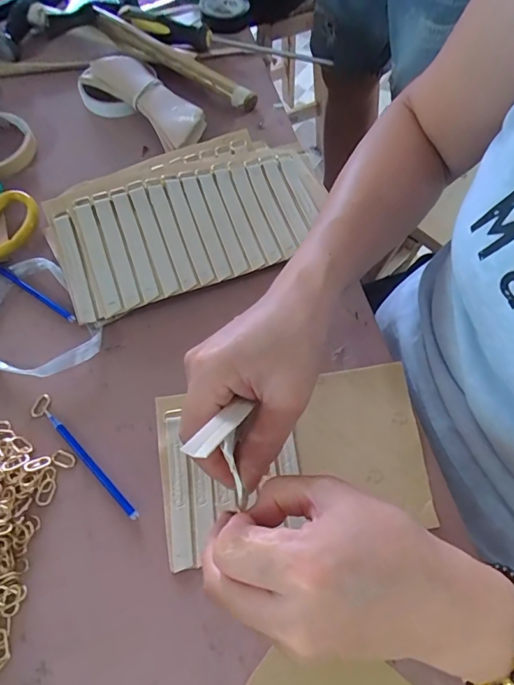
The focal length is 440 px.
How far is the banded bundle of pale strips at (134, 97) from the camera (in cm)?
46.8
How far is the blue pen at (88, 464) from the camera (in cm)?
31.1
